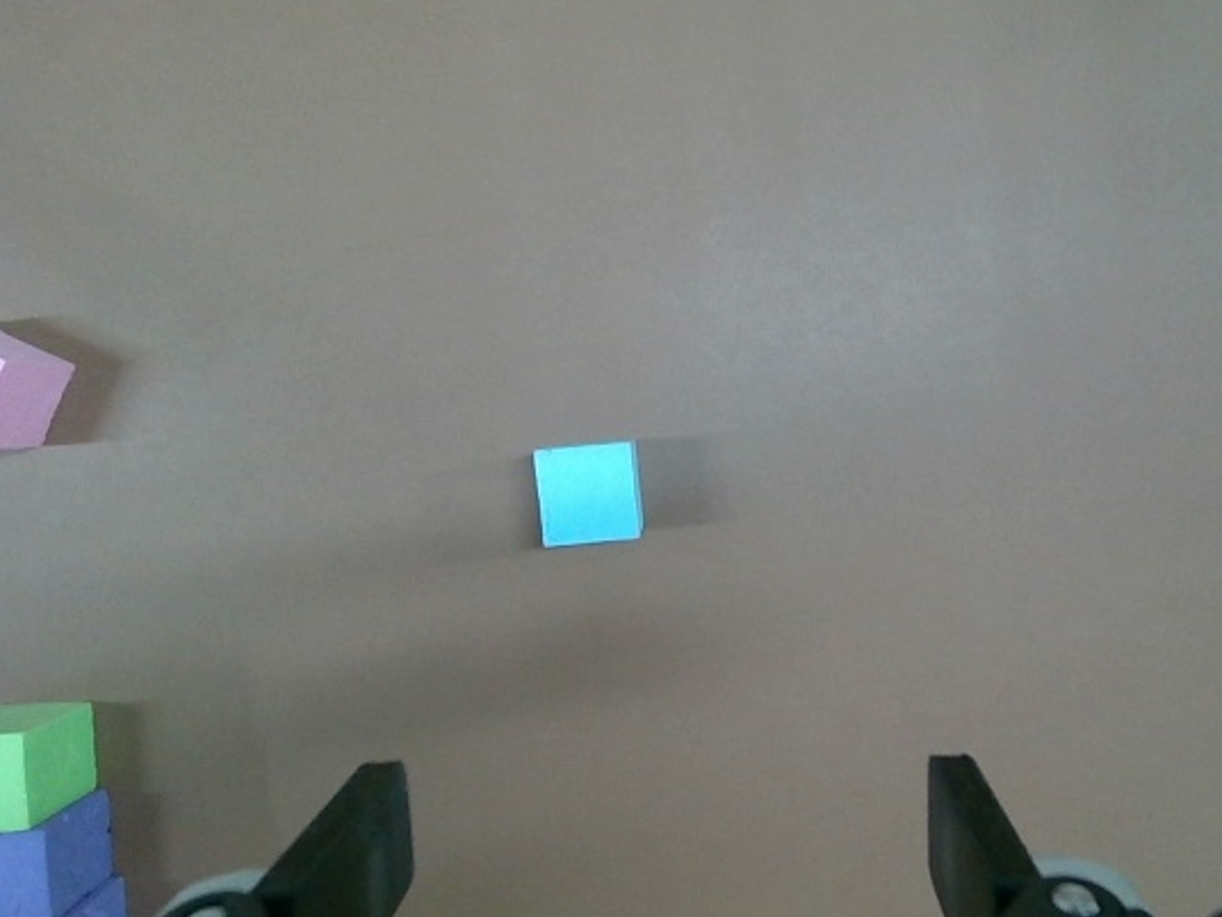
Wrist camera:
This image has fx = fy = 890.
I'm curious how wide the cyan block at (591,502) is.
Around 6.0 cm, I'd say.

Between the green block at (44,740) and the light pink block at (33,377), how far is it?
Around 22.4 cm.

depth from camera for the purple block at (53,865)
It's 53.2 cm away.

